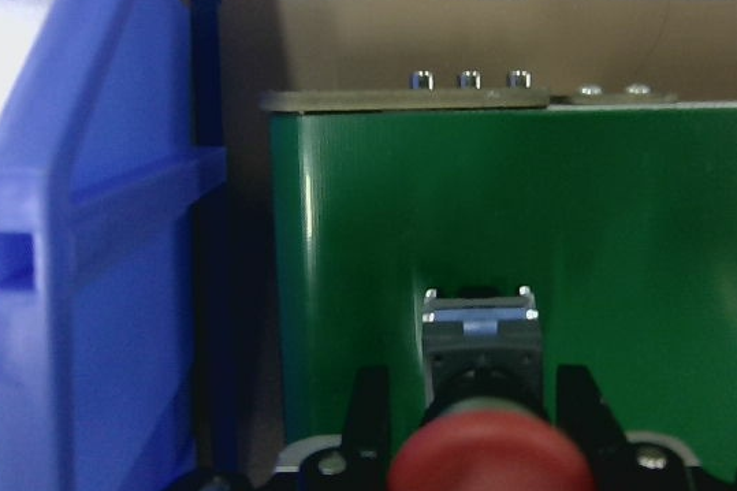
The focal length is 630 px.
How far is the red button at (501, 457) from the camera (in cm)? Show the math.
True size ≈ 3.4 cm
Endpoints: (395, 457), (583, 457)
Apparent size = 583 − 395 = 188 px
Depth = focal length × true size / apparent size = 630 × 3.4 / 188 = 11.4 cm
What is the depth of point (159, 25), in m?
0.195
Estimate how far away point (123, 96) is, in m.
0.161
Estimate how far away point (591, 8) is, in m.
0.248
